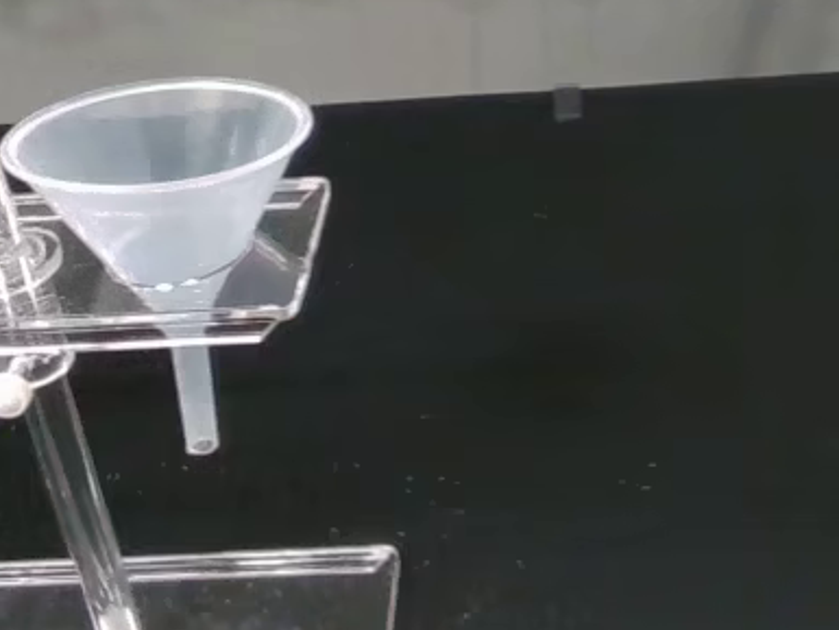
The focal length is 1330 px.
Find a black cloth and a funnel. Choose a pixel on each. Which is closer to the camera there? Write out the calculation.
Black cloth: pixel (733, 362), depth ≈ 62.8 cm
Funnel: pixel (127, 195), depth ≈ 36.4 cm
Depths: 36.4 < 62.8
Closer to the camera: funnel
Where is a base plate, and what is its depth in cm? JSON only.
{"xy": [286, 598], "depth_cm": 52.2}
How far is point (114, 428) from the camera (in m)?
0.626
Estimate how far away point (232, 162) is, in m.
0.409
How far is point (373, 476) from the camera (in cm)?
58.2
